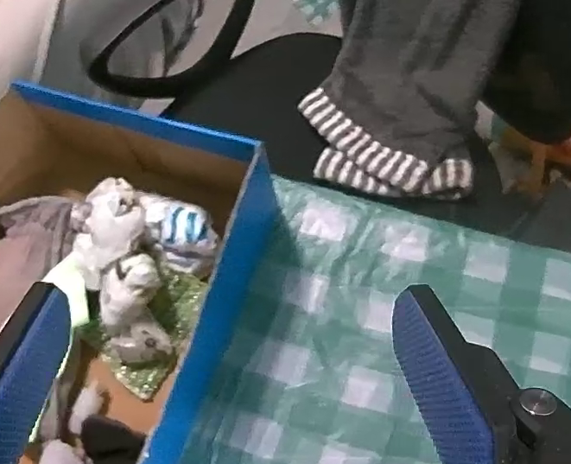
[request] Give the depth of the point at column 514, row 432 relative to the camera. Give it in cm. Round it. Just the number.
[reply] 8
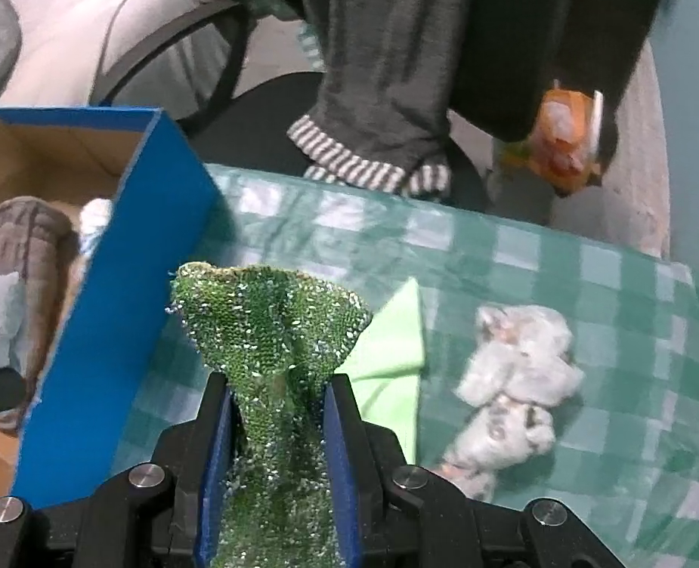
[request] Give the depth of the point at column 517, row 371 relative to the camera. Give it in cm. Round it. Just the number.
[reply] 27
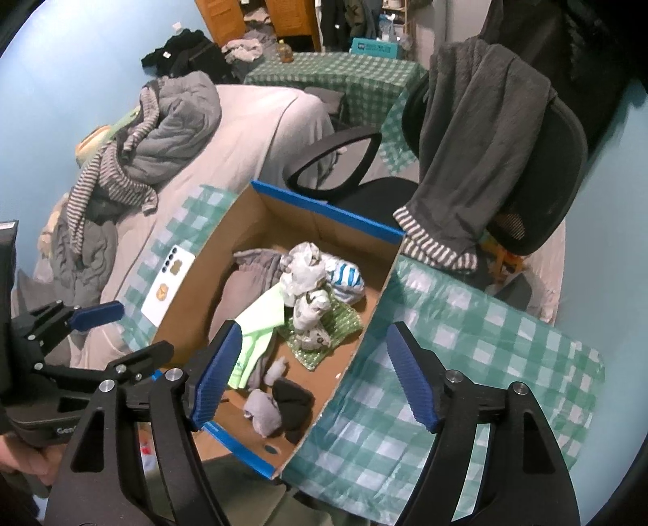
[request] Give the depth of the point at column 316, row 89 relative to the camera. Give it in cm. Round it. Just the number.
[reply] 128
